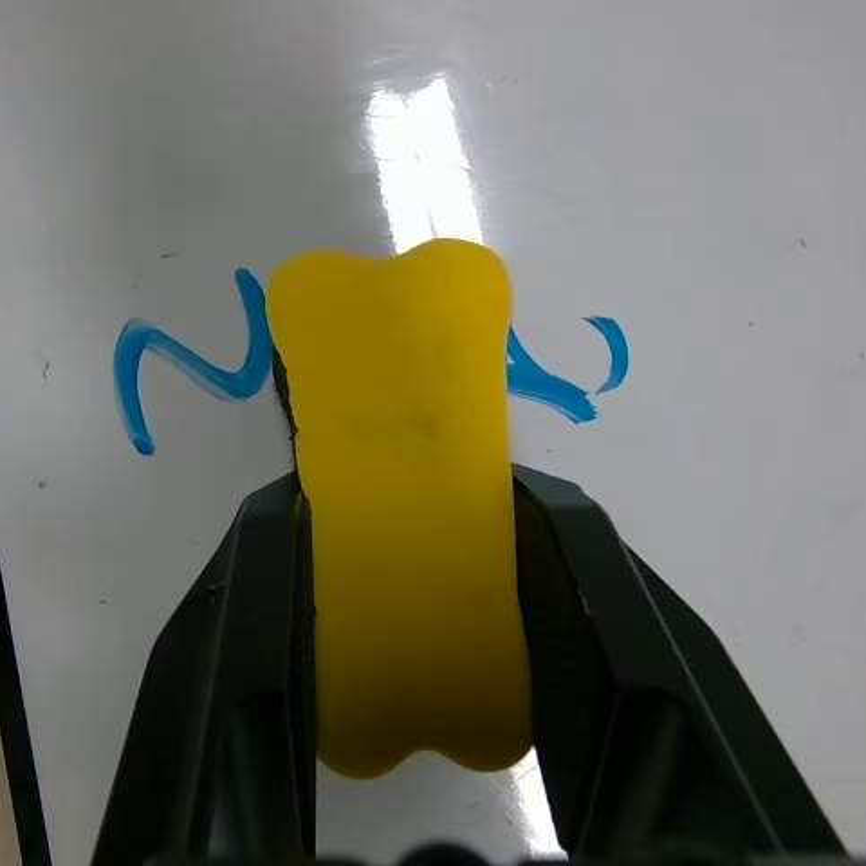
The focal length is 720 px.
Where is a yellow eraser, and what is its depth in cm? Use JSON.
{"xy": [403, 561], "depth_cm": 8.2}
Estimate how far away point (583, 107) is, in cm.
12.8
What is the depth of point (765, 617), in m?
0.127
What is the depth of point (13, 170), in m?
0.129
